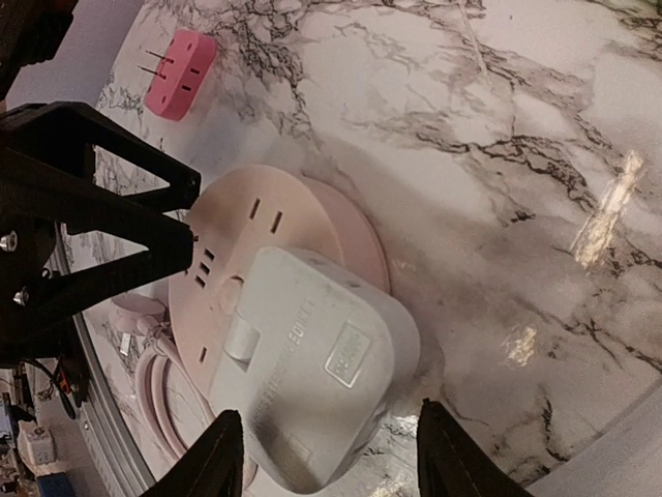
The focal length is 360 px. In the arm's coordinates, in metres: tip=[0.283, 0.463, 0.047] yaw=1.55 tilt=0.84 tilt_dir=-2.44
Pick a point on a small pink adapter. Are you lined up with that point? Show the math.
Small pink adapter: at (180, 72)
Going straight down, the gripper lands at: (326, 426)
Error right in the picture ≈ -0.126 m
Error up in the picture ≈ 0.180 m
Picture right, in the arm's axes = (cos(yaw), sin(yaw)) = (cos(1.55), sin(1.55)) = (0.021, 1.000)
Picture up, in the arm's axes = (-sin(yaw), cos(yaw)) = (-1.000, 0.021)
Move = error right × picture right + error up × picture up = -0.126 × (0.021, 1.000) + 0.180 × (-1.000, 0.021) = (-0.183, -0.122) m
Target = tip + move = (0.283, 0.463) + (-0.183, -0.122) = (0.100, 0.341) m
Distance to move = √((-0.183)² + (-0.122)²) = 0.220 m
Lined up (within 0.02 m)? 0.220 ≥ 0.02, so no
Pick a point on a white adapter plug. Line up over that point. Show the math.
White adapter plug: at (323, 347)
Going straight down, the gripper lands at: (326, 426)
Error right in the picture ≈ 0.006 m
Error up in the picture ≈ 0.025 m
Picture right, in the arm's axes = (cos(yaw), sin(yaw)) = (cos(1.55), sin(1.55)) = (0.021, 1.000)
Picture up, in the arm's axes = (-sin(yaw), cos(yaw)) = (-1.000, 0.021)
Move = error right × picture right + error up × picture up = 0.006 × (0.021, 1.000) + 0.025 × (-1.000, 0.021) = (-0.025, 0.007) m
Target = tip + move = (0.283, 0.463) + (-0.025, 0.007) = (0.258, 0.470) m
Distance to move = √((-0.025)² + 0.007²) = 0.026 m
Lined up to begin with (within 0.02 m)? 0.026 ≥ 0.02, so no
